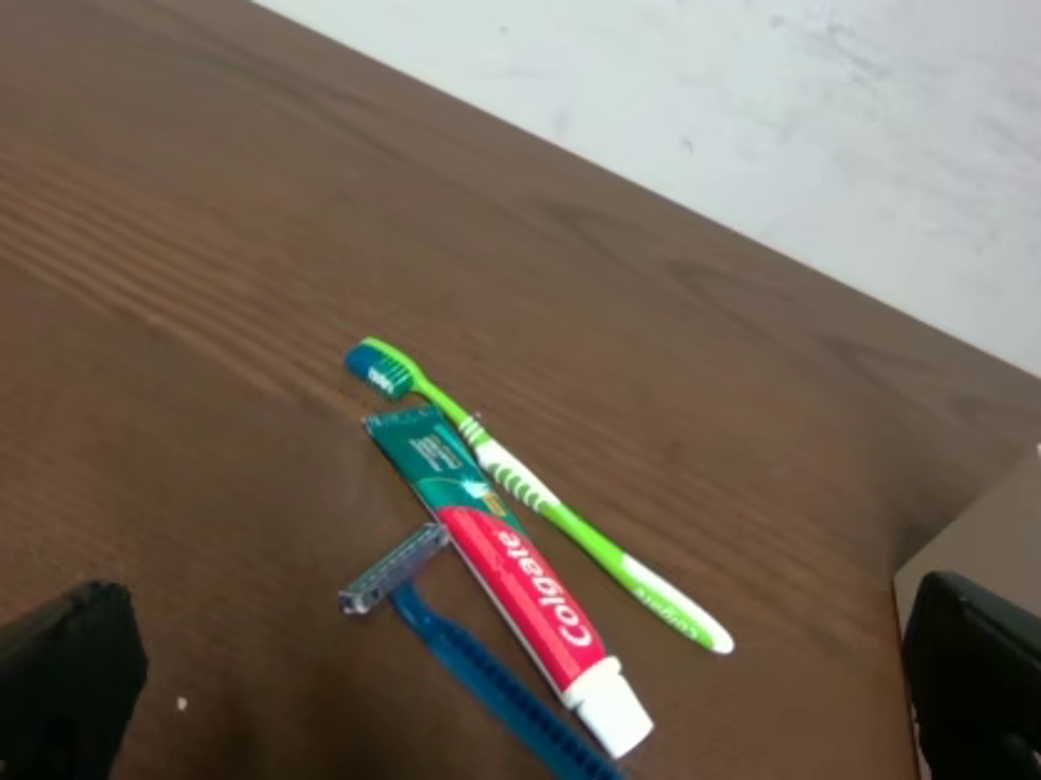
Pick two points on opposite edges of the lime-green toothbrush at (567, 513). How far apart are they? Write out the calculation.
Real span ~ 18.6 cm
Opposite edges: (358, 346), (733, 646)
Span in the image = sqrt((733 - 358)**2 + (646 - 346)**2) = 480 px
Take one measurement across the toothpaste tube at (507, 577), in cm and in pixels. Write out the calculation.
Real span ~ 2.1 cm
Opposite edges: (489, 591), (539, 555)
Span in the image = sqrt((539 - 489)**2 + (591 - 555)**2) = 62 px
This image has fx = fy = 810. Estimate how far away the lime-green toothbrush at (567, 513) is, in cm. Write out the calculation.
Distance from the camera = focal length * real span / span in the image = 810 * 18.6 / 480 = 31.4 cm
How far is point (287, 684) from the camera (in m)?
0.230
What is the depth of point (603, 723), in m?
0.242
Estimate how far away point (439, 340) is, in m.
0.375
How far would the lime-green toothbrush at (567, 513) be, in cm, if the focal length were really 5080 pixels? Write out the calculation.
Distance from the camera = focal length * real span / span in the image = 5080 * 18.6 / 480 = 196.8 cm
